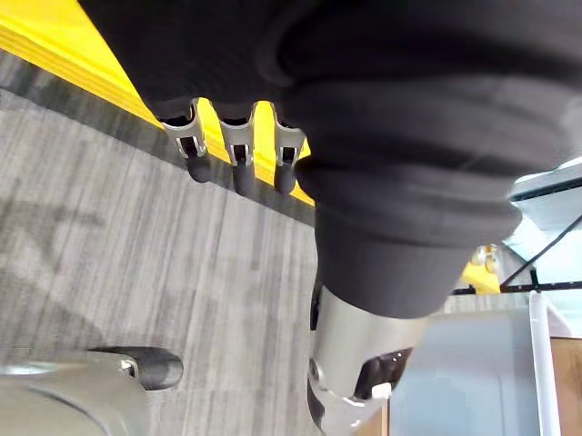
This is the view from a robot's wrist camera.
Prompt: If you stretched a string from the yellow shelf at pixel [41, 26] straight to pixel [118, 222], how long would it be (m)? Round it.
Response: About 0.32 m

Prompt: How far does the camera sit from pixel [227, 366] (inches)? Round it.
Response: About 24 in

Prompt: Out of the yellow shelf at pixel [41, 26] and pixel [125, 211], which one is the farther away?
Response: Pixel [125, 211]

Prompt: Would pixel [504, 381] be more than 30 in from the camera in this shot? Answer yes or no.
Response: No

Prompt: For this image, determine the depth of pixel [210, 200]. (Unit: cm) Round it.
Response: About 67 cm

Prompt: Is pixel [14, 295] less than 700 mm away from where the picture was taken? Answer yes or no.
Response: Yes

